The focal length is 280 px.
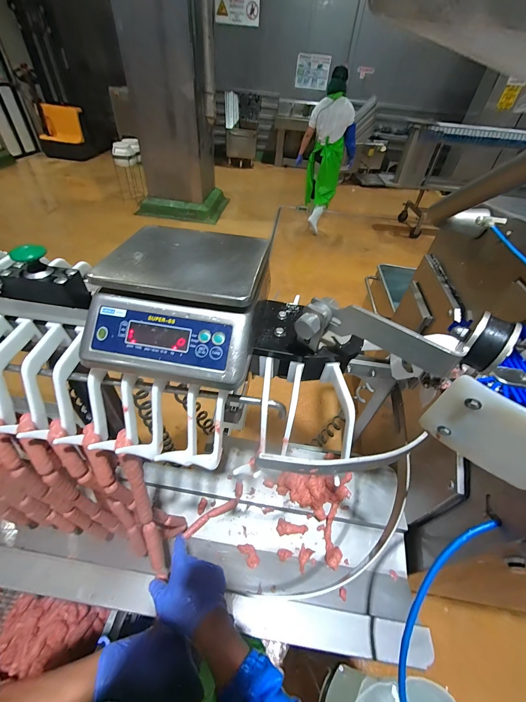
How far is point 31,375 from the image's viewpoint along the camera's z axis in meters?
0.425

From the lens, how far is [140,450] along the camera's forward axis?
40.8cm

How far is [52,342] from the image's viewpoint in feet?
1.512

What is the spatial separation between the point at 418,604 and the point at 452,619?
1062mm

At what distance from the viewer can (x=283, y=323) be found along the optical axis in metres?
0.499

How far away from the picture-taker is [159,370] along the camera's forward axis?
14.68 inches

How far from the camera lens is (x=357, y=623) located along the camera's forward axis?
679mm

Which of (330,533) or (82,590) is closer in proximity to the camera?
(82,590)

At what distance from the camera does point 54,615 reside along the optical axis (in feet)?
2.675

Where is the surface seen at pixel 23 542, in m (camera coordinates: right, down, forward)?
(-0.641, 0.513, 0.760)

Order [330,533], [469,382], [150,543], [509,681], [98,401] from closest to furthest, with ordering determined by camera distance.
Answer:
[469,382]
[98,401]
[150,543]
[330,533]
[509,681]

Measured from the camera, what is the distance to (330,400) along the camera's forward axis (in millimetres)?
1822

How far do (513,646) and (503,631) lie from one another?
48mm

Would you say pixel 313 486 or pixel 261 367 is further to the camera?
pixel 313 486

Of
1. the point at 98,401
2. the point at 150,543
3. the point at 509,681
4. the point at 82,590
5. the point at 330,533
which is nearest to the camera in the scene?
the point at 98,401

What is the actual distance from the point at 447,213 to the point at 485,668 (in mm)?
1661

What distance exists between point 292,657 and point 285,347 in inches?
50.47

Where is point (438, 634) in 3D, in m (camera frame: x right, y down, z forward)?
(0.732, 1.184, 1.186)

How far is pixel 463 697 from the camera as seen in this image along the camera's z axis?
1.068 meters

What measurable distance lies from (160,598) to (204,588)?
65 mm

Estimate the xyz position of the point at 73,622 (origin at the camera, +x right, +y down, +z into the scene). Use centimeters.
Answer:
(-53.8, 76.8, 80.4)

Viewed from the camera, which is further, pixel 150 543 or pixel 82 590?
pixel 82 590

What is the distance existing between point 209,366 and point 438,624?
5.339ft
